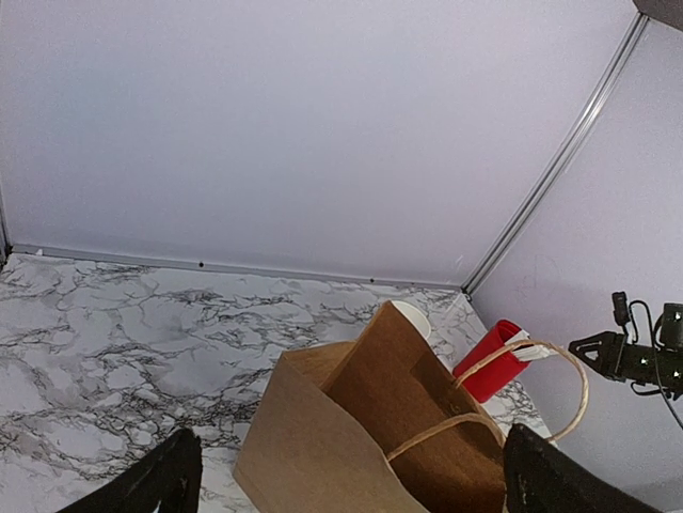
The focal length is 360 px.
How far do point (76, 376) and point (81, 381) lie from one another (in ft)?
0.037

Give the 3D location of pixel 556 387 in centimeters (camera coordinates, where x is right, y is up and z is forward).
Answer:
(52.6, -31.2, 76.9)

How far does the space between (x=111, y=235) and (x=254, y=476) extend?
0.517m

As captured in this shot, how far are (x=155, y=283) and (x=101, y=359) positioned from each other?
18.8cm

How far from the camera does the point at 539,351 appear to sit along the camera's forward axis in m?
0.547

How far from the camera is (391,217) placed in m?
0.788

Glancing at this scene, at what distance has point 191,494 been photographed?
8.3cm

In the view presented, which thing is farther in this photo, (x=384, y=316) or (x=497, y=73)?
(x=497, y=73)

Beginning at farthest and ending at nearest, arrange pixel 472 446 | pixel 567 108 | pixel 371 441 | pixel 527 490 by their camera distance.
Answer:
pixel 567 108, pixel 472 446, pixel 371 441, pixel 527 490

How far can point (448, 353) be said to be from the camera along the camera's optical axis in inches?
30.55

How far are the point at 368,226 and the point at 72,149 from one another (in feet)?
2.002

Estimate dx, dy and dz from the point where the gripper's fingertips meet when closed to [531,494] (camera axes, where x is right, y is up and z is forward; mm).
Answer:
(48, -8, -20)

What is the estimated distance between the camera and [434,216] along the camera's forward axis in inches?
32.61

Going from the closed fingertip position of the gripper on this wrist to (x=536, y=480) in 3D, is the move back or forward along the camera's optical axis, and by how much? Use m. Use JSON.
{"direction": "back", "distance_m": 0.022}

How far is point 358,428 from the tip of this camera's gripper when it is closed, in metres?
0.113

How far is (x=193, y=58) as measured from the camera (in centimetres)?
44.7

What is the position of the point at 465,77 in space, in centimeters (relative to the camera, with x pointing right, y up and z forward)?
(22.5, 35.4, 60.2)

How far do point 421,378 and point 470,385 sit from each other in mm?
441

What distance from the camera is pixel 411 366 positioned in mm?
303

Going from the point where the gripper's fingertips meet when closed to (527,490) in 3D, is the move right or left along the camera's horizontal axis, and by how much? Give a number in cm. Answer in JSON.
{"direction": "right", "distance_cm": 4.7}

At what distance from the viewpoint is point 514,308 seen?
36.41 inches

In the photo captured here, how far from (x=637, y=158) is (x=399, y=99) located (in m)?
0.582

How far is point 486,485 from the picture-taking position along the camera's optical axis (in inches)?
10.95

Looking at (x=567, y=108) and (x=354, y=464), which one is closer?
(x=354, y=464)

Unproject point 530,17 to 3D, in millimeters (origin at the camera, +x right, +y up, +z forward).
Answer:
(362, 486, 537)

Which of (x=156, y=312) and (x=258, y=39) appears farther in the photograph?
(x=156, y=312)

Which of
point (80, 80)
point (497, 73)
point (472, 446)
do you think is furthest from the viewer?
point (497, 73)
